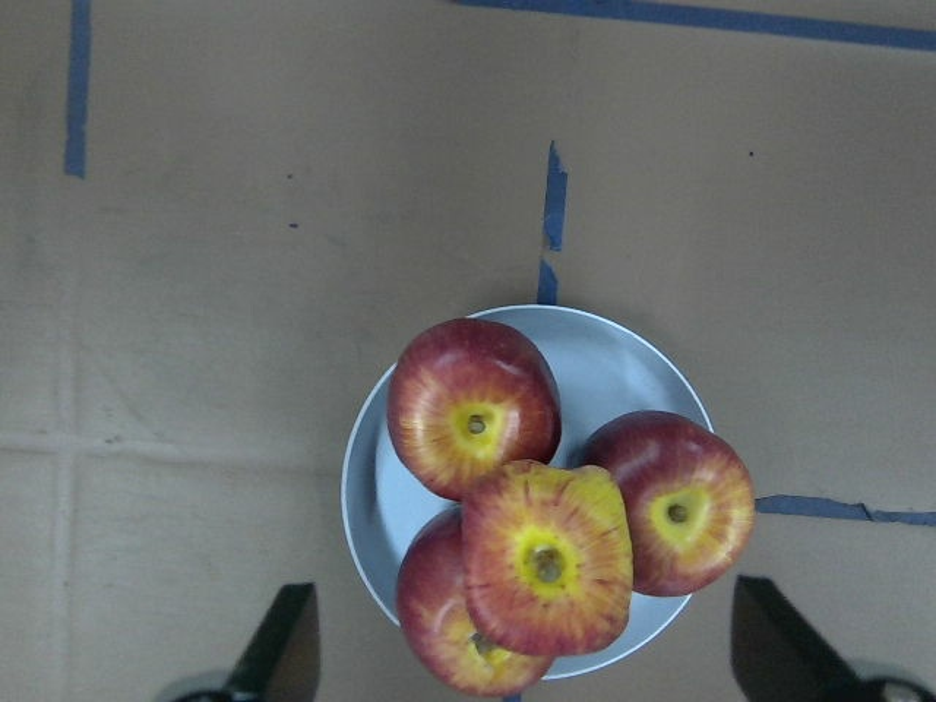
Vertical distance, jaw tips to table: 0.19 meters
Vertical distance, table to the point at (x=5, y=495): 0.00 meters
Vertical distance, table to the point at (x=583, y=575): 0.13 meters
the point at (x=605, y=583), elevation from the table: 0.13 meters
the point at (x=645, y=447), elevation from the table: 0.06 meters
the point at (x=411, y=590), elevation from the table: 0.06 meters
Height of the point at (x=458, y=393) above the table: 0.07 meters
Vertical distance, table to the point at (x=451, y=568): 0.06 meters
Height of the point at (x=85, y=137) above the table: 0.00 meters
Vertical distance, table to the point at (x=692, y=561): 0.07 meters
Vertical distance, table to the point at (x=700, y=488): 0.07 meters
